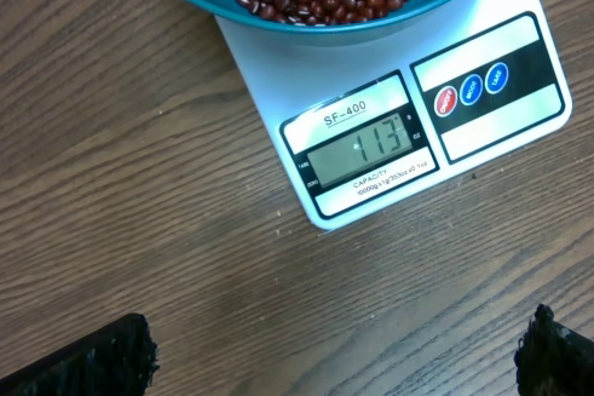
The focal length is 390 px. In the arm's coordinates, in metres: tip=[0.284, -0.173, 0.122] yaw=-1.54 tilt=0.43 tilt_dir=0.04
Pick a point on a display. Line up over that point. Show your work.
Display: at (380, 141)
Where the gripper would land: (344, 251)
Gap right in the picture ≈ 0.018 m
Gap up in the picture ≈ 0.060 m
Picture right, in the arm's axes = (cos(yaw), sin(yaw)) = (cos(-1.54), sin(-1.54)) = (0.031, -1.000)
Picture up, in the arm's axes = (-sin(yaw), cos(yaw)) = (1.000, 0.031)
Move = gap right × picture right + gap up × picture up = 0.018 × (0.031, -1.000) + 0.060 × (1.000, 0.031) = (0.061, -0.016) m
New position = tip + move = (0.284, -0.173) + (0.061, -0.016) = (0.345, -0.189) m
Distance to move = √(0.061² + (-0.016)²) = 0.063 m
Lined up to begin with (within 0.02 m)? 0.063 ≥ 0.02, so no
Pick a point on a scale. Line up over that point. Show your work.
Scale: at (393, 110)
Where the gripper would land: (344, 251)
Gap right in the picture ≈ 0.024 m
Gap up in the picture ≈ 0.076 m
Picture right, in the arm's axes = (cos(yaw), sin(yaw)) = (cos(-1.54), sin(-1.54)) = (0.031, -1.000)
Picture up, in the arm's axes = (-sin(yaw), cos(yaw)) = (1.000, 0.031)
Move = gap right × picture right + gap up × picture up = 0.024 × (0.031, -1.000) + 0.076 × (1.000, 0.031) = (0.077, -0.022) m
New position = tip + move = (0.284, -0.173) + (0.077, -0.022) = (0.361, -0.195) m
Distance to move = √(0.077² + (-0.022)²) = 0.080 m
Lined up to begin with (within 0.02 m)? 0.080 ≥ 0.02, so no
